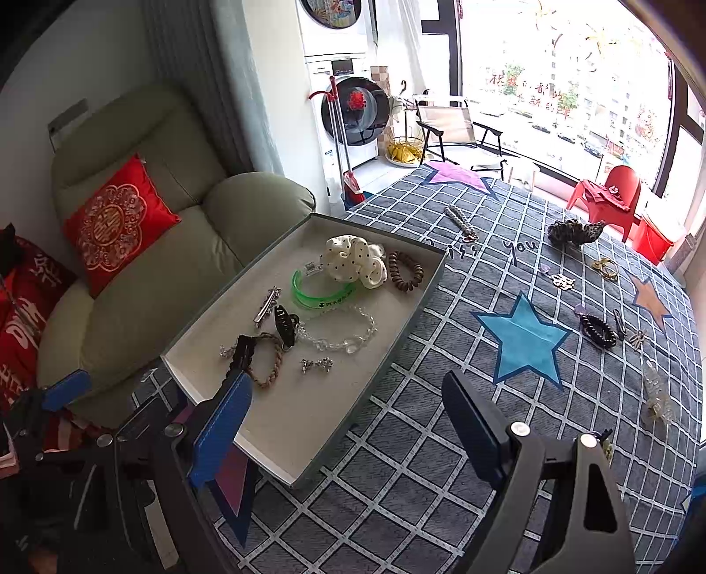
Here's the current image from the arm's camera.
> How far does the spot at pixel (178,340) lie from the point of view of this shot?
1) 21.5 inches 2) 10.6 inches 3) 5.3 inches 4) 43.5 inches
2
> What's the distance to the spot at pixel (406,346) from the camera position?
1) 10.6 inches 2) 59.6 inches 3) 18.8 inches 4) 33.5 inches
1
> How much distance separates the camera from the spot at pixel (185,297)?
1) 40.5 inches 2) 78.4 inches 3) 20.9 inches
3
> What depth does the camera see the spot at pixel (246,339) at?
1) 19.2 inches 2) 6.1 inches 3) 10.8 inches
3
> distance camera the spot at pixel (397,530)
1) 6.1 inches 2) 3.7 inches
1
> quick check: the spot at pixel (391,298) or the spot at pixel (372,154) closer to cam?
1) the spot at pixel (372,154) 2) the spot at pixel (391,298)
2
